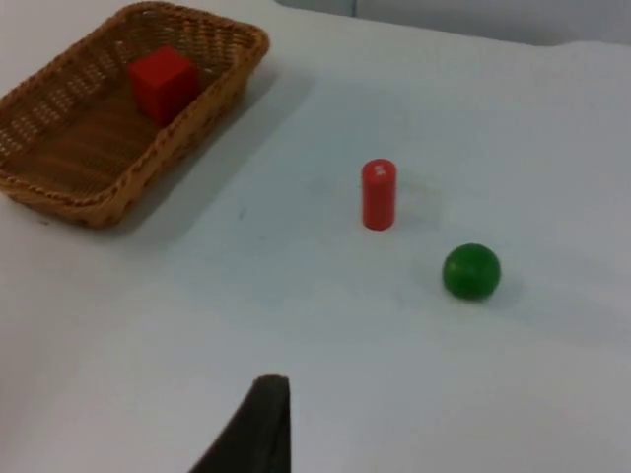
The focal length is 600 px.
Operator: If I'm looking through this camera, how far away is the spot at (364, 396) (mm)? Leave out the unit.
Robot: 425
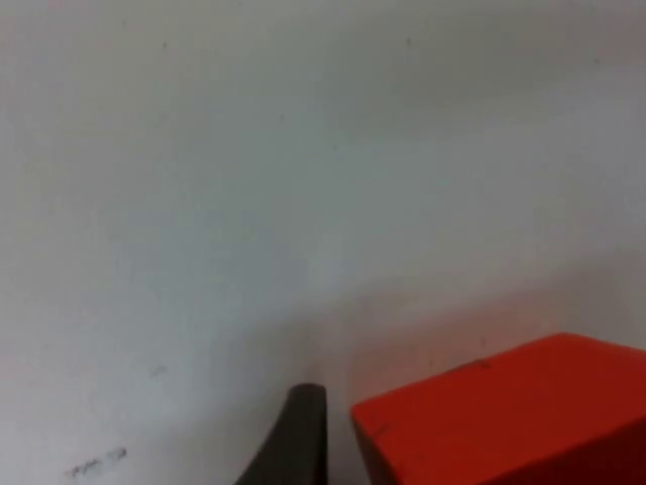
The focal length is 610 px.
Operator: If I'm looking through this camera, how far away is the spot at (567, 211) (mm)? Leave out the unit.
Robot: 133
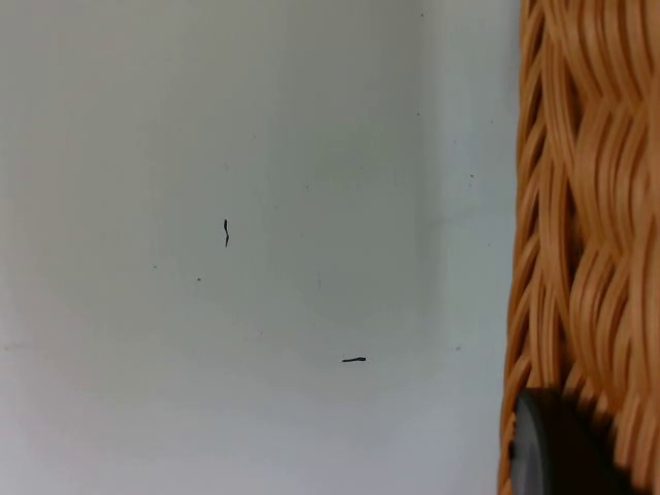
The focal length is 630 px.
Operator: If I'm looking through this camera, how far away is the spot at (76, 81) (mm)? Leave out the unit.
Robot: 289
